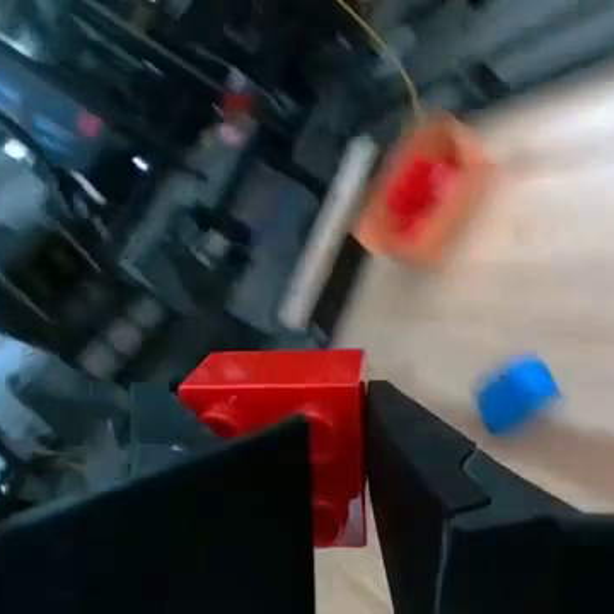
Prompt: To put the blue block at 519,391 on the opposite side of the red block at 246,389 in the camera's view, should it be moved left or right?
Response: left

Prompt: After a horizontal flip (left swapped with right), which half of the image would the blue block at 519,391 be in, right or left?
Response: left

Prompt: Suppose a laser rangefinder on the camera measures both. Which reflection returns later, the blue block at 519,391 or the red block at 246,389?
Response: the blue block

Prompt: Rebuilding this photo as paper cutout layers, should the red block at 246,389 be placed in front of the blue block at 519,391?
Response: yes

